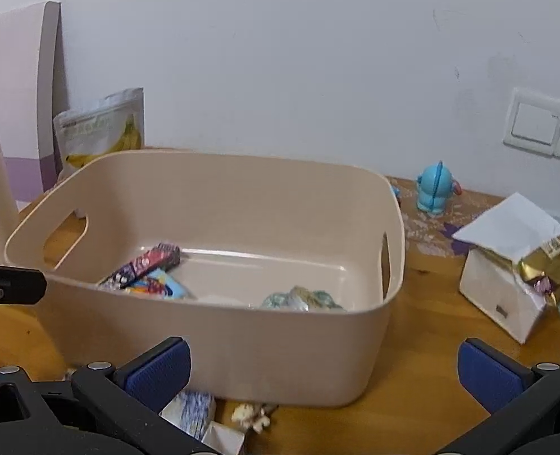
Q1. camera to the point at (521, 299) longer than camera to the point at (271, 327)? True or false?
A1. True.

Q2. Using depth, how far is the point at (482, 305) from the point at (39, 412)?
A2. Approx. 16.0 inches.

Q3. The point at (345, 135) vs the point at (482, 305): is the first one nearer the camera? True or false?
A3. False.

